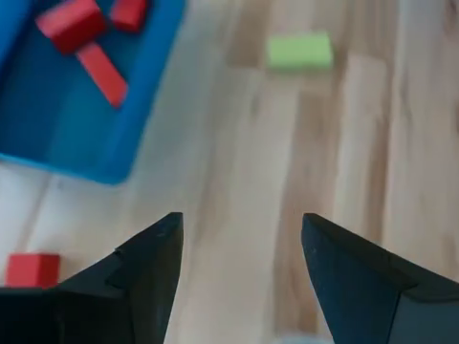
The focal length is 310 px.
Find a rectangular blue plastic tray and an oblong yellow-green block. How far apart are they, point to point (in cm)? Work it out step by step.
Rectangular blue plastic tray: pixel (10, 104), depth: about 32.7 cm
Oblong yellow-green block: pixel (297, 52), depth: about 30.5 cm
Gap across the image: about 30.4 cm
Depth gap = 32.7 - 30.5 = 2.2 cm
Straight-line distance = sqrt(gap across the image^2 + depth gap^2) = sqrt(30.4^2 + 2.2^2) = 30.5 cm
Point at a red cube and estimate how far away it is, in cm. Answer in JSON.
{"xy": [32, 267], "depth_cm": 24.9}
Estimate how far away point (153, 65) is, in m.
0.307
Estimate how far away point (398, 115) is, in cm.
28.8
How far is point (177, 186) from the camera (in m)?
0.288
